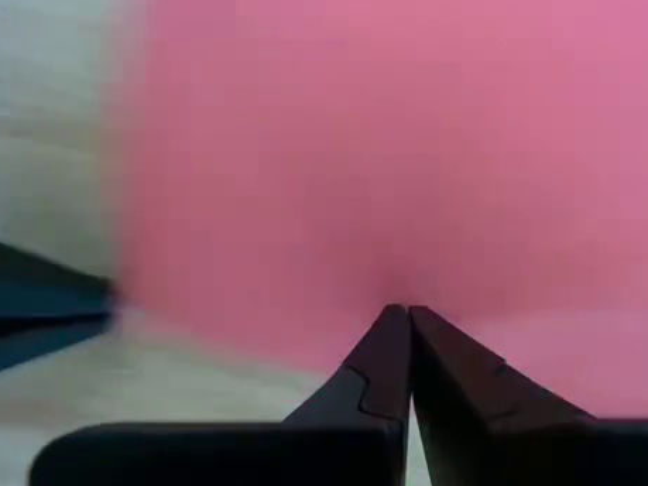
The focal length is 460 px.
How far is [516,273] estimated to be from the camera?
0.364 ft

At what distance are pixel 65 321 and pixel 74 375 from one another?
0.074ft

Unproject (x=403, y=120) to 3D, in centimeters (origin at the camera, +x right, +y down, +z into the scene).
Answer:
(1.9, -3.0, 11.0)

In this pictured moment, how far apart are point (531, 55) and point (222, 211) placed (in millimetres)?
85

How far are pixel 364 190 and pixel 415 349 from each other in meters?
0.045

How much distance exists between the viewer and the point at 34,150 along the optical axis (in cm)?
12.6

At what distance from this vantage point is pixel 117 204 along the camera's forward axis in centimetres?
12.5

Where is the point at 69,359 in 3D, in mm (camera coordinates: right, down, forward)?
(-71, 33, 135)

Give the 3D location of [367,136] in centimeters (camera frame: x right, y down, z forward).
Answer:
(1.1, -2.6, 11.2)

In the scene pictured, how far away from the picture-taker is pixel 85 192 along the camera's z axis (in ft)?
0.411

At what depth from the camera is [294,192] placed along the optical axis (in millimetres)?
117

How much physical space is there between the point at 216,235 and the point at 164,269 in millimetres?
18

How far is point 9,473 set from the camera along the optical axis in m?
0.145

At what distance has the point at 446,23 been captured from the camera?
4.14 inches

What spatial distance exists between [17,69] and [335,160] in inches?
3.30

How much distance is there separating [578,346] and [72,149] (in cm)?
14.0

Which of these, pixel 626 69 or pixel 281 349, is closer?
pixel 626 69

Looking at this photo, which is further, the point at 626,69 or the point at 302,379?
the point at 302,379

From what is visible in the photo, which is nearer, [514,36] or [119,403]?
[514,36]

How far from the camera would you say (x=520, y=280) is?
0.364ft

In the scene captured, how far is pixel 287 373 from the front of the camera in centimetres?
12.2
